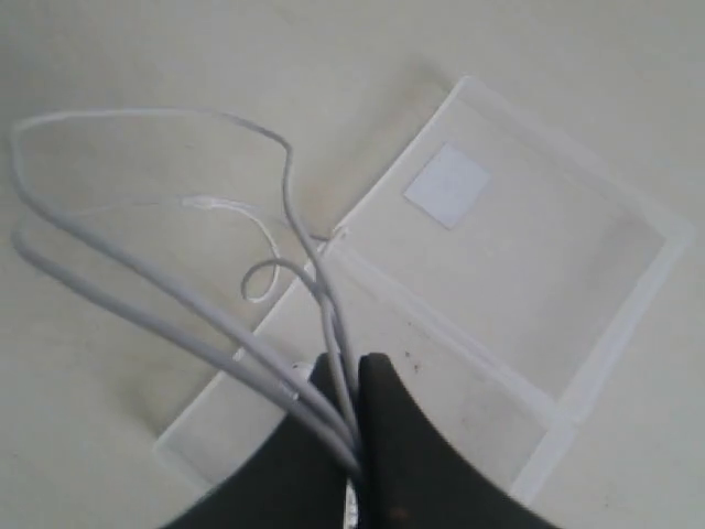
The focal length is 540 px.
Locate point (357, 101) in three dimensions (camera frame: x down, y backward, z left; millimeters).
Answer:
(-62, -239, -3)

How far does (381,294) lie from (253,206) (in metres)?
0.06

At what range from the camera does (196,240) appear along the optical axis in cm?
21.7

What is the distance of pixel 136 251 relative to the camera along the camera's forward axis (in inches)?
8.46

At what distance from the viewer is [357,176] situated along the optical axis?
227 mm

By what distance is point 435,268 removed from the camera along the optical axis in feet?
0.71

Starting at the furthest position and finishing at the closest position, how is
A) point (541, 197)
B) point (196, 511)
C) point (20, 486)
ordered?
point (541, 197)
point (20, 486)
point (196, 511)

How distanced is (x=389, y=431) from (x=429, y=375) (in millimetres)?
123

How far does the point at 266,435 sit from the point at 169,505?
0.04 m

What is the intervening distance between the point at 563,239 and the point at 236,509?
0.19m

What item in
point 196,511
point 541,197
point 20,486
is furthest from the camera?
point 541,197

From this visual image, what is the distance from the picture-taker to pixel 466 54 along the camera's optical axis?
0.25 meters

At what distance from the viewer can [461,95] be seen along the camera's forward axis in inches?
9.51

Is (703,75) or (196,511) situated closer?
(196,511)

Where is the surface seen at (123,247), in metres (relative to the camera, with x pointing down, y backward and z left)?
(0.002, -0.215, 0.089)

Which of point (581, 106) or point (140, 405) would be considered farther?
point (581, 106)

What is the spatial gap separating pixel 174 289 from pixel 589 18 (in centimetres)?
22.4

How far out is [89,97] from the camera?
235 millimetres

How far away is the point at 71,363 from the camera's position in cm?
20.2

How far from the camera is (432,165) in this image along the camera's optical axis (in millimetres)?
229

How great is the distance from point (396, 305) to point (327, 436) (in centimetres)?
13.0

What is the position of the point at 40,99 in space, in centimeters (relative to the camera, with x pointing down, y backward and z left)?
(-6.1, -23.4, 13.2)
